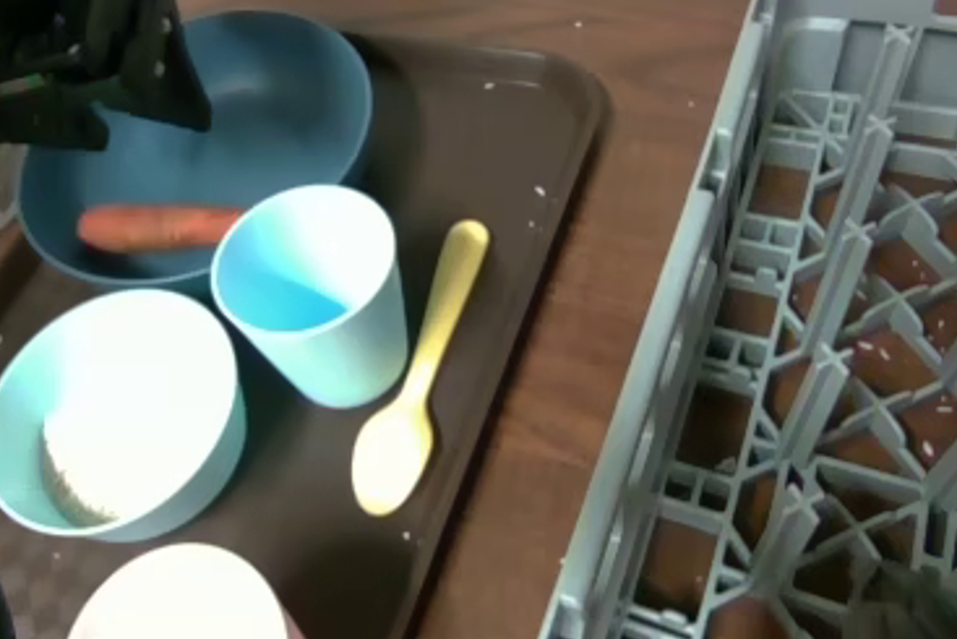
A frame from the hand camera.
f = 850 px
Sweeping sideways from the photo's centre, which direction gets you to the edge without ever passing the light blue cup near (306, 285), right or left?
Answer: right
If the light blue cup stays put and the sausage is nudged so they touch, which way is the sausage nudged, left or right, as the camera sees it?
Answer: right
Which way should the camera pan to bring the sausage to the centre of the view, left or right?
Answer: left
Which way should the bowl near (126, 361) slide to get farther from the centre of the photo, left or right?
Answer: left
Sharing only one half of the picture, left or right, which half would mostly leave out the bowl near (126, 361)?
Answer: right
